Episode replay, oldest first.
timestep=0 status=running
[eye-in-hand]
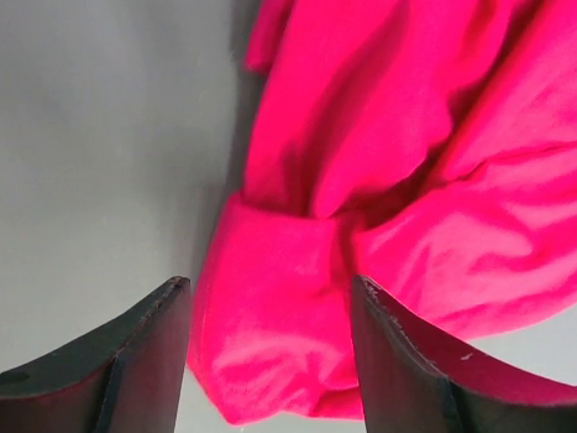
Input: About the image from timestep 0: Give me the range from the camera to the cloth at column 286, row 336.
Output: Looks like 19.1 cm.
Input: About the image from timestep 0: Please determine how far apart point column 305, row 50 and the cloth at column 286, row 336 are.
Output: My estimate is 10.7 cm.
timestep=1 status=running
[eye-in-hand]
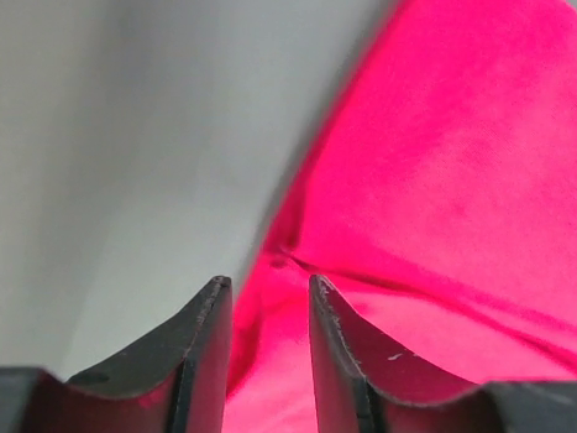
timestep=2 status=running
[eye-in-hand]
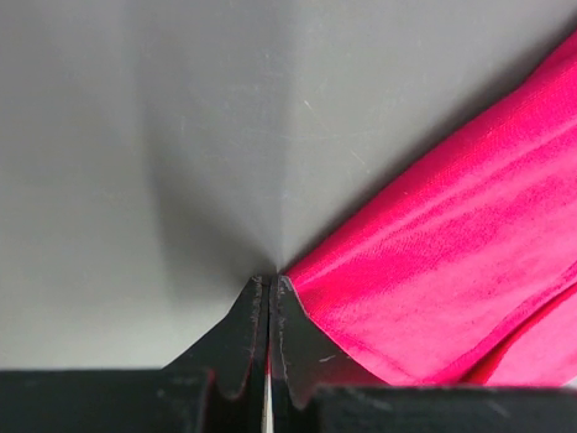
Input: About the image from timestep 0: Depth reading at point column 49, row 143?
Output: That's 15.4 cm.
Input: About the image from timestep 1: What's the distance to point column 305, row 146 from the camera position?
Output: 17.8 cm from the camera.
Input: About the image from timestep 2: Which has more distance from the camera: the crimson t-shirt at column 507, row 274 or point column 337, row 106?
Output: The crimson t-shirt at column 507, row 274 sits farther back.
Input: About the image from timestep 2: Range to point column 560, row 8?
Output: It's about 12.7 cm away.
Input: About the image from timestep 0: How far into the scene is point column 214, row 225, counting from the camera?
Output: About 18.9 cm.
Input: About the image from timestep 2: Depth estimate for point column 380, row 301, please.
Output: Close to 15.9 cm.
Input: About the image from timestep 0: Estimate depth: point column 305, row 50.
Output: Roughly 15.1 cm from the viewpoint.
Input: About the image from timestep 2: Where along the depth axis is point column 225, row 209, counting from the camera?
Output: It's 12.5 cm away.
